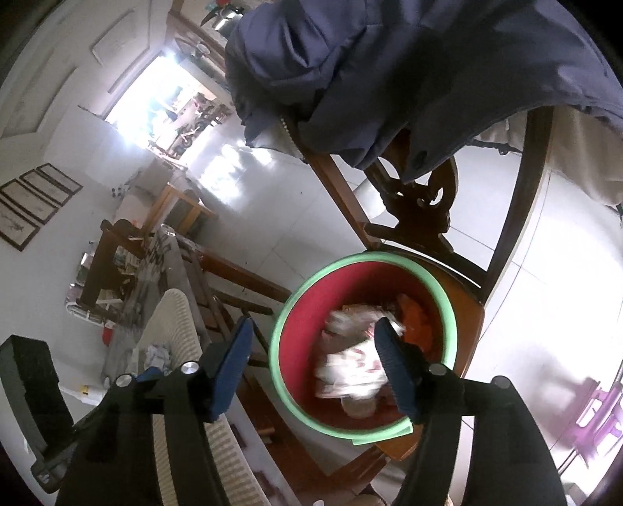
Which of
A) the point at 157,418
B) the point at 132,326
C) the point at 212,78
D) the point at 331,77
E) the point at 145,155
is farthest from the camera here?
the point at 212,78

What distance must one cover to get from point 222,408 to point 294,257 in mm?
1260

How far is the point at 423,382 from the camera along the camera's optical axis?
0.07 meters

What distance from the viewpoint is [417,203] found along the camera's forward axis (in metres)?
0.35

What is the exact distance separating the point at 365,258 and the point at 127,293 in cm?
89.0

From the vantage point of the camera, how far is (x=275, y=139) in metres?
0.47

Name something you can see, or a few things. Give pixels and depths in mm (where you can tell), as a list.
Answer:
- wooden chair (473, 331): 398 mm
- purple plastic stool (600, 409)

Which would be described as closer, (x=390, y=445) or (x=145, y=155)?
(x=390, y=445)

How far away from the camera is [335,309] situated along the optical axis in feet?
1.36

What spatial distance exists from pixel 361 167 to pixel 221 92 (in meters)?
4.86

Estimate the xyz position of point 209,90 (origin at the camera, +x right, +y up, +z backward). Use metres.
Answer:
(-1.977, 3.320, -3.428)

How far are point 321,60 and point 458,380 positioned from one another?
24.4 cm

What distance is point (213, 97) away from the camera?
3.66 metres

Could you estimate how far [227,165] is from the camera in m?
2.60

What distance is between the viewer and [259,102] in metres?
0.30

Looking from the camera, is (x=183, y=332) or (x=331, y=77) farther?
(x=183, y=332)

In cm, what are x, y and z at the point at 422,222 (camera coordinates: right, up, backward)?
(18.9, 6.9, -37.6)

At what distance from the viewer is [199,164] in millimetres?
3402
